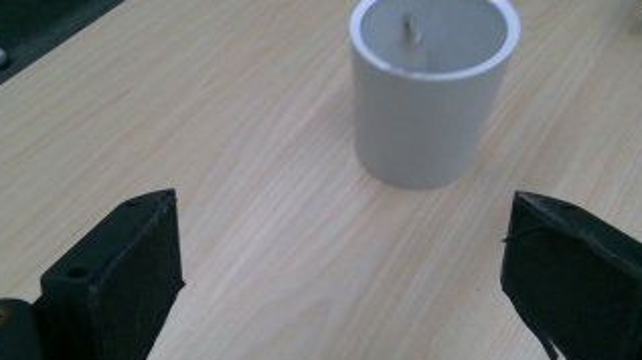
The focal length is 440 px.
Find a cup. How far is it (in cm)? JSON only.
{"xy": [426, 104], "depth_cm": 22.2}
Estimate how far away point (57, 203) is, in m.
0.315
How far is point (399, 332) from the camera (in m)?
0.238
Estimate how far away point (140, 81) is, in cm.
37.8
